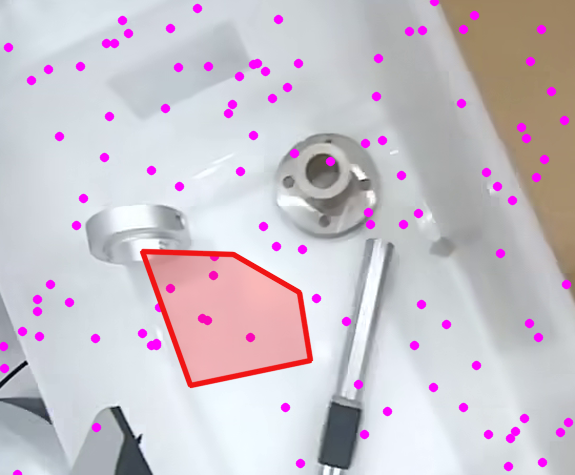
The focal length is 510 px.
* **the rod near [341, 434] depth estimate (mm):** 246
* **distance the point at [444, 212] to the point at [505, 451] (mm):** 135
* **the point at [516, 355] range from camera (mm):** 242
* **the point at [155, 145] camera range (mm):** 324
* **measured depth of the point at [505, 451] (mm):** 234
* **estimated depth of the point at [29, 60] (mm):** 361
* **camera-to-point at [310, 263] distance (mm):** 288
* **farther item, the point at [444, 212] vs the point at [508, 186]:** point at [444, 212]
